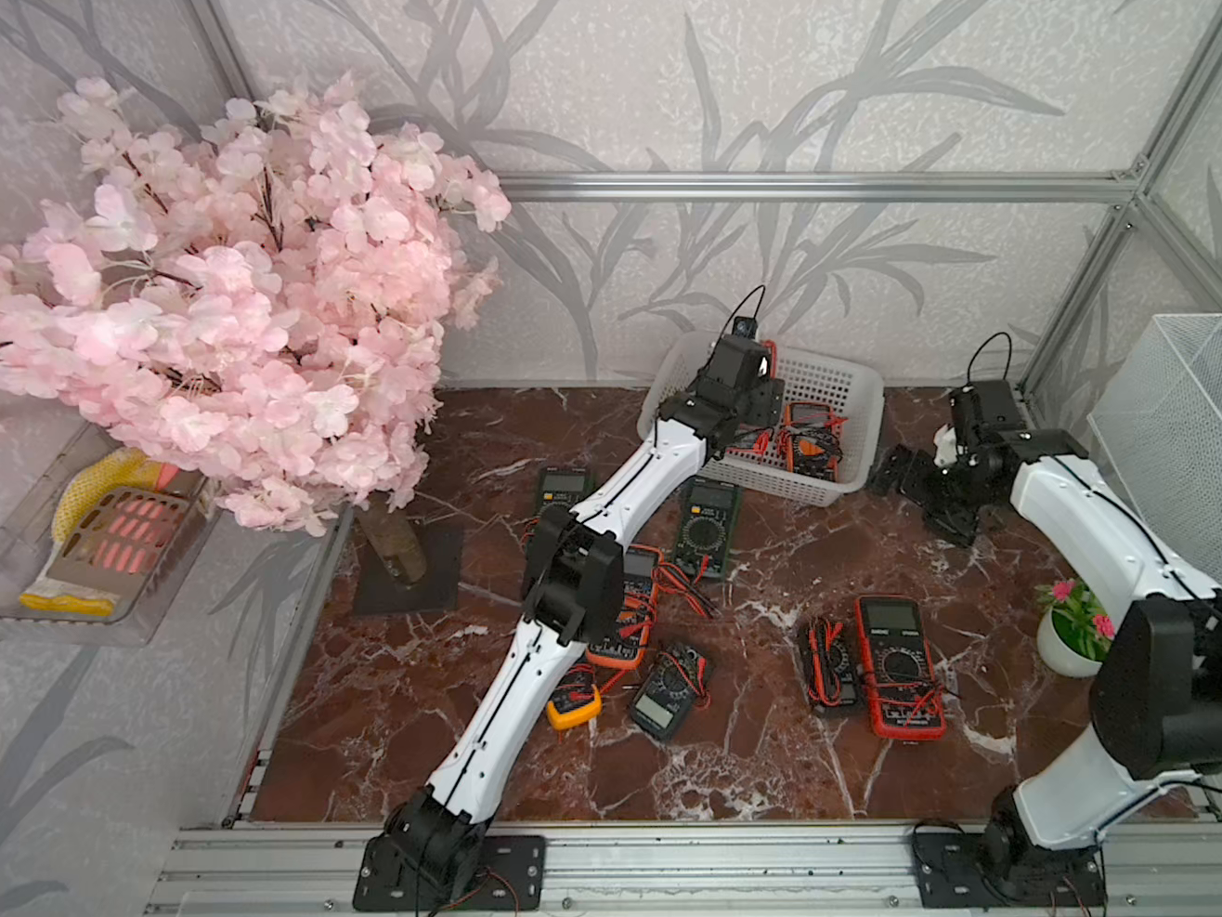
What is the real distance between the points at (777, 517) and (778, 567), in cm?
8.7
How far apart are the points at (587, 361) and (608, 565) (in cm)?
65.7
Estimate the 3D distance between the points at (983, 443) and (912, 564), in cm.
37.6
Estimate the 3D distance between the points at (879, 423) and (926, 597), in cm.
26.5
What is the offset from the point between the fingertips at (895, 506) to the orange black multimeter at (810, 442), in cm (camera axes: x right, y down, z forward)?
-7.9, -8.6, 17.2
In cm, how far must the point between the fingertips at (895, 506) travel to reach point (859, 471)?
9.7
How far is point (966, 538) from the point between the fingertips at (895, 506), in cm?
10.2
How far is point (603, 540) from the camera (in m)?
0.668
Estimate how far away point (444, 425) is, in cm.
118.8
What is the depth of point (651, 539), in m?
1.036
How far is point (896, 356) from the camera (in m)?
1.236
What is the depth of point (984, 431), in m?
0.708
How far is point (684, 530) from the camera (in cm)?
101.3
